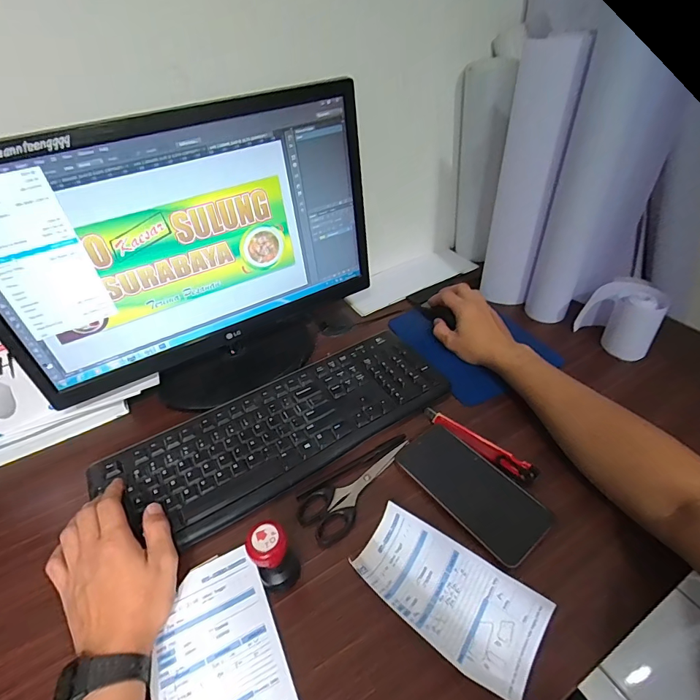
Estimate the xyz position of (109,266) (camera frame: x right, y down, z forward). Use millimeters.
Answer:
(-254, -88, 430)

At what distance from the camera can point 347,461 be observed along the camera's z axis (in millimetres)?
479

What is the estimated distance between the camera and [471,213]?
0.73 m

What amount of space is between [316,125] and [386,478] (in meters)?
0.41

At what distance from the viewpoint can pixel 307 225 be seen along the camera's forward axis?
523mm

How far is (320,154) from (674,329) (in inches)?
23.91

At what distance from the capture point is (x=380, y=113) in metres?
0.80

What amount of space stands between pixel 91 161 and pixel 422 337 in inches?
18.44

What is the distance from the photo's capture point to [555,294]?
2.090 feet

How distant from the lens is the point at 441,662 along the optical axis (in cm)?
31.7

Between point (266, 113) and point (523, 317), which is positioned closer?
point (266, 113)

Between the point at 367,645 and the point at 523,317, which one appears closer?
the point at 367,645

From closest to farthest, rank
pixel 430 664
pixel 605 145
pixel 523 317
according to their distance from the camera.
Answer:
pixel 430 664
pixel 605 145
pixel 523 317

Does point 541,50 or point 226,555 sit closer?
point 226,555

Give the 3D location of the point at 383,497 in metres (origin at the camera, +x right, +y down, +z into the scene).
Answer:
(0.036, 0.160, 0.443)

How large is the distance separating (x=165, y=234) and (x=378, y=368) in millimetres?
313

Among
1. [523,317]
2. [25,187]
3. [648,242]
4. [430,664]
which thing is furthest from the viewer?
[648,242]

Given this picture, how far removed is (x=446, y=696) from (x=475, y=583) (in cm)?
9.1

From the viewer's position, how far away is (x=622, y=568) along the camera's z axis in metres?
0.39

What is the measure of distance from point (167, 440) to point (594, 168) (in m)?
0.62

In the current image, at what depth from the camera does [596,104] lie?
460mm

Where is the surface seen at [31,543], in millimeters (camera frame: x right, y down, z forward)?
(-351, 213, 448)

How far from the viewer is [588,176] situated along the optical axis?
0.51 m
